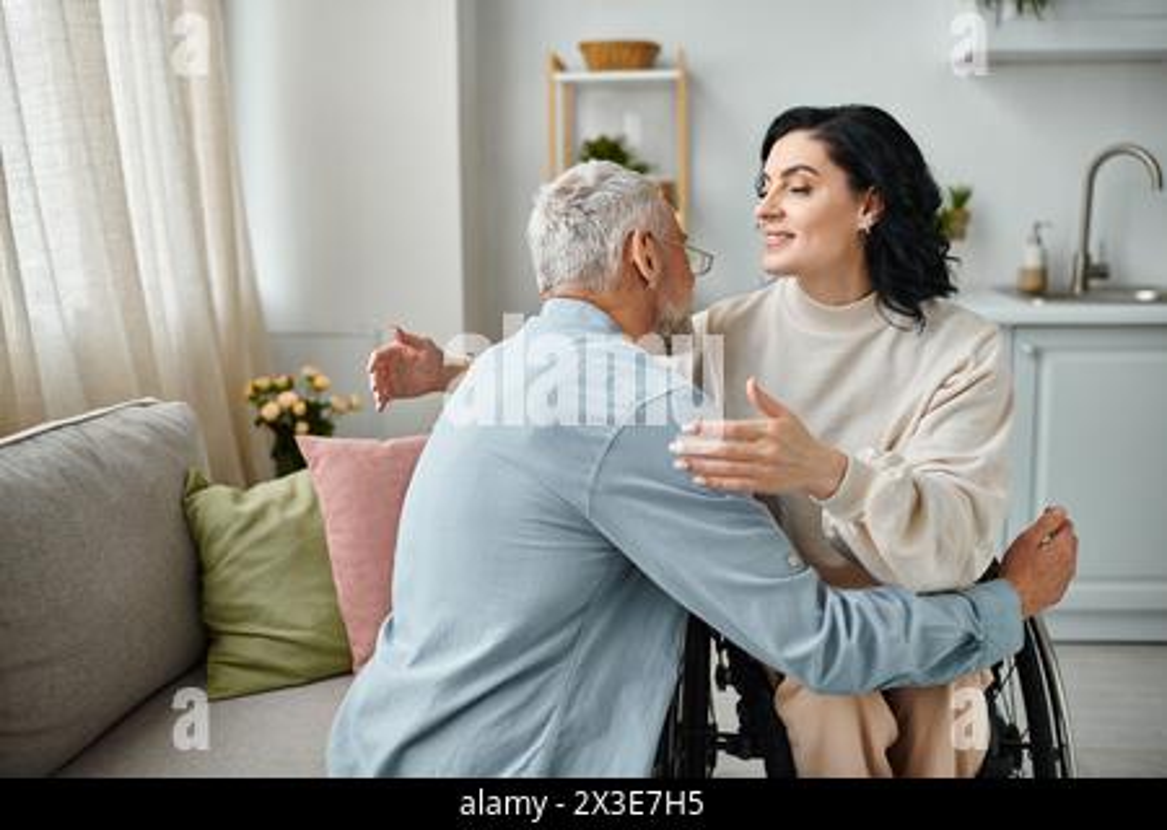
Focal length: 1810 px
Operator: Along its longest axis, how long is the pink pillow at x=361, y=522? Measure in m. Roughly is fine.
Robot: 0.4 metres
Operator: Between the vase with flowers at x=296, y=411 and the green pillow at x=265, y=584, which is at greater depth?
Robot: The vase with flowers
Operator: For my depth test, please say which of the pink pillow at x=361, y=522 and the elderly man with gray hair at x=615, y=538 is the farther object.
Robot: The pink pillow
